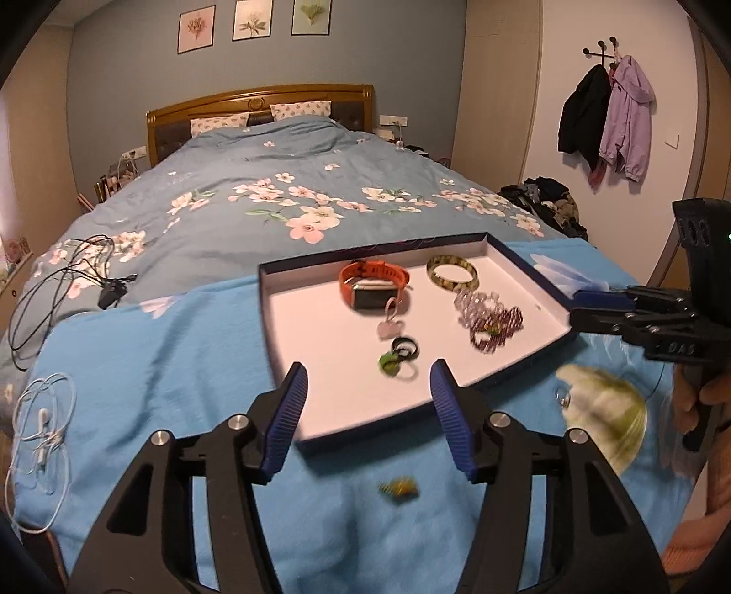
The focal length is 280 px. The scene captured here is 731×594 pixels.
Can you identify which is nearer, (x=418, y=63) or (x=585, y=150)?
(x=585, y=150)

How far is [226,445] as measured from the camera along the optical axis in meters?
0.062

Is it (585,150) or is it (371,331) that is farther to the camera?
(585,150)

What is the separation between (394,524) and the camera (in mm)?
123

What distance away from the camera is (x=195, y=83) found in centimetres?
135.6

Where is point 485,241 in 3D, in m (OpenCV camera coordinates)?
(0.164, -0.076, 0.363)

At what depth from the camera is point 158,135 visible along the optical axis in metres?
1.425

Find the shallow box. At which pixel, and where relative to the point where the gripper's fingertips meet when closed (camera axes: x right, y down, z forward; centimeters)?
(293, 347), offset (-6.2, 0.9, 9.6)

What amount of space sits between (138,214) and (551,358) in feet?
3.612

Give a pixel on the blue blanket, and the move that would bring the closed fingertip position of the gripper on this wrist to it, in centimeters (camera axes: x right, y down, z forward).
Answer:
(160, 365), offset (-17.9, 2.5, 5.7)

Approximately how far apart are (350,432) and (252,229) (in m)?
0.437

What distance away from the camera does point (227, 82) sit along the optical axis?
1.462 metres

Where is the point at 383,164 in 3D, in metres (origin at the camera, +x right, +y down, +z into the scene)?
(0.066, -0.577, 1.147)

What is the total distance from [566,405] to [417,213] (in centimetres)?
58.5

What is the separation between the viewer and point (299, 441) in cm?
13.5

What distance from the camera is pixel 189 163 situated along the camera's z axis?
1.109 metres

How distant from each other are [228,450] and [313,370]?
0.498ft

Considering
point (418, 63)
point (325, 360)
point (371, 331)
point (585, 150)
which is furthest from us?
point (418, 63)

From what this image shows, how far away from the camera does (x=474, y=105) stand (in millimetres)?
1921
